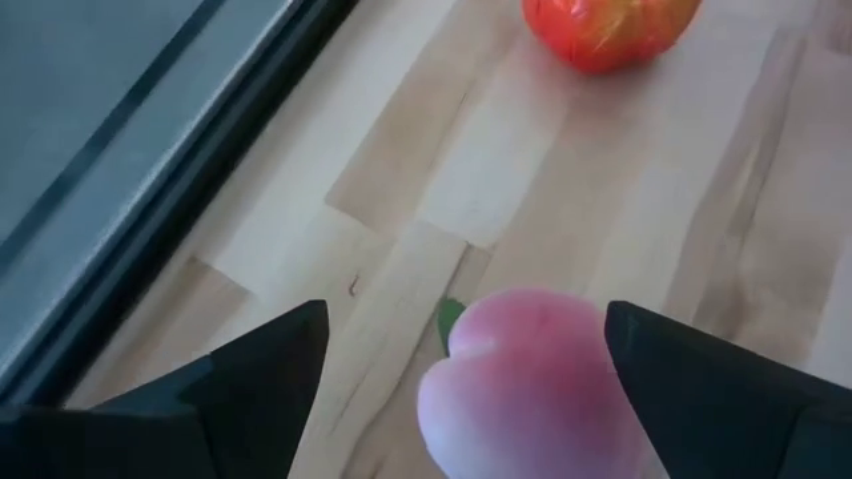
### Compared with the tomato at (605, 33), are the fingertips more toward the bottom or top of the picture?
bottom

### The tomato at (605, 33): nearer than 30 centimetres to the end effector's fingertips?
yes

